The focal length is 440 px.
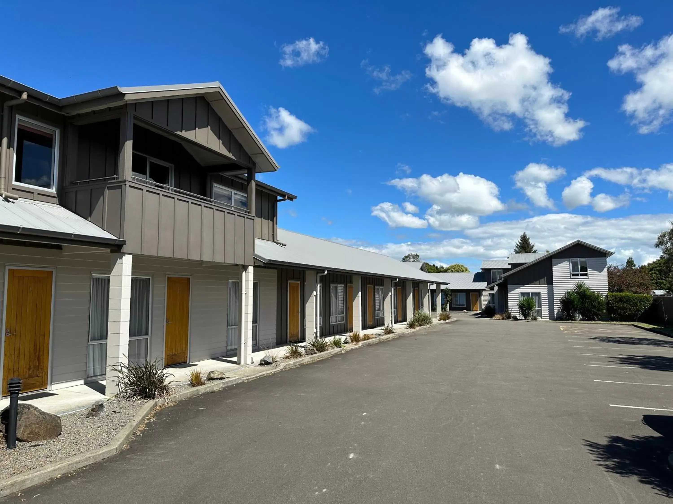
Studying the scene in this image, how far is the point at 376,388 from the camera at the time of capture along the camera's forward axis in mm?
9492

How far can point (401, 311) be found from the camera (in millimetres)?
30562

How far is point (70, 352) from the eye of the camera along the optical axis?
28.8 ft

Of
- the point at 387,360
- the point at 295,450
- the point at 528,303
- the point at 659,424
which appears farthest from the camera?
the point at 528,303

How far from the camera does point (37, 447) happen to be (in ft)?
17.6

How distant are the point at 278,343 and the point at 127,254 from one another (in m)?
8.45

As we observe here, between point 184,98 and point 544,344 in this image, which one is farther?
point 544,344

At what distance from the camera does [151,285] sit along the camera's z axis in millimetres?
10633

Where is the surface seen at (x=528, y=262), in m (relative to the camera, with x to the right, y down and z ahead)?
(19.17, 1.06, 44.16)

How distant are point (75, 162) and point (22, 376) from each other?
13.9 ft

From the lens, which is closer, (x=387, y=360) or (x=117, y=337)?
(x=117, y=337)

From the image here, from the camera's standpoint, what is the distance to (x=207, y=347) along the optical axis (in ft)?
40.8

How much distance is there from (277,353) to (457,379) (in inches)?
221

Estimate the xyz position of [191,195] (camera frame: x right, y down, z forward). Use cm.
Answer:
(-363, -141, 1104)

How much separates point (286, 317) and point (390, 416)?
374 inches

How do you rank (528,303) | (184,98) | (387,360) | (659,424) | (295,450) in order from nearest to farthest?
(295,450), (659,424), (184,98), (387,360), (528,303)

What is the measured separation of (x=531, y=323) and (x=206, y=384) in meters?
29.2

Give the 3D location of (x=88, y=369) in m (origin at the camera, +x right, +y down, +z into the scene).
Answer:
(-5.14, 2.45, 9.19)

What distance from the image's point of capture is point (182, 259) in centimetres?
1059

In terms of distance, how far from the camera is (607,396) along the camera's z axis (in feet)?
29.3

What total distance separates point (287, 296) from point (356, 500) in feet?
40.4

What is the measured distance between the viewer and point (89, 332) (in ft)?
30.1

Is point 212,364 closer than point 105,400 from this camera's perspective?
No
